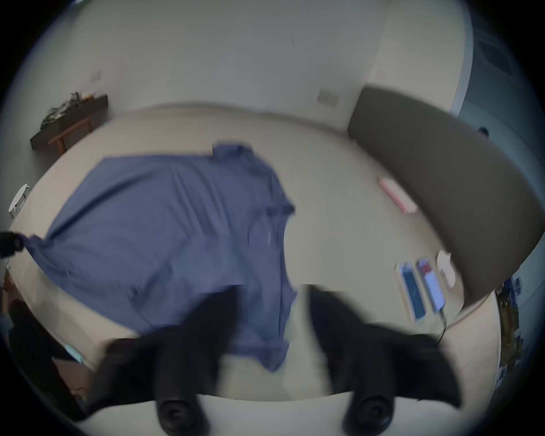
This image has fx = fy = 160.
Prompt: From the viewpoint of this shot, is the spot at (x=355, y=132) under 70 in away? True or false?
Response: true

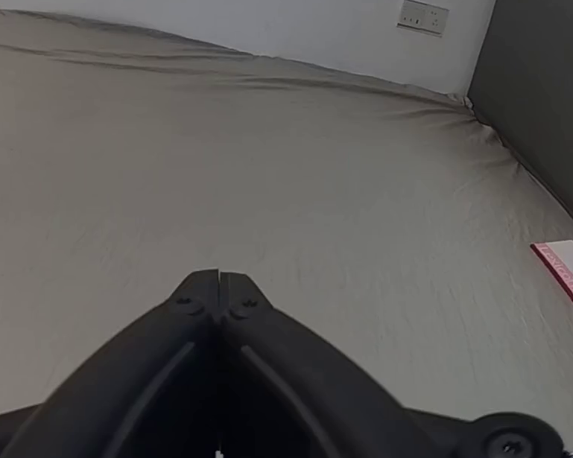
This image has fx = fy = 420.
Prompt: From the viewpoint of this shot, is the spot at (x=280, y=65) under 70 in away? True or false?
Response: true

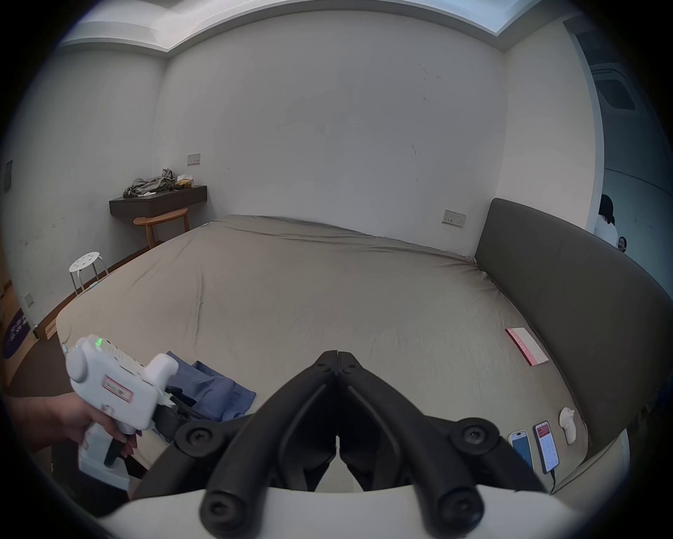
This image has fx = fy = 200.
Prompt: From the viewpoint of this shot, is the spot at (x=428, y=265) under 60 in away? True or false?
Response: true

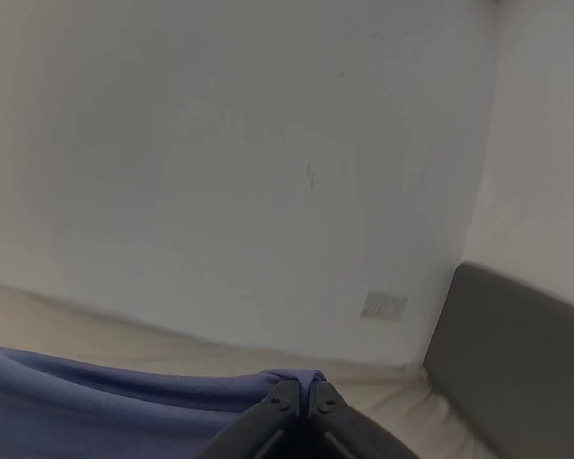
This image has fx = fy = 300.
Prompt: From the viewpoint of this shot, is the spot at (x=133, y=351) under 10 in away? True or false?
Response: false

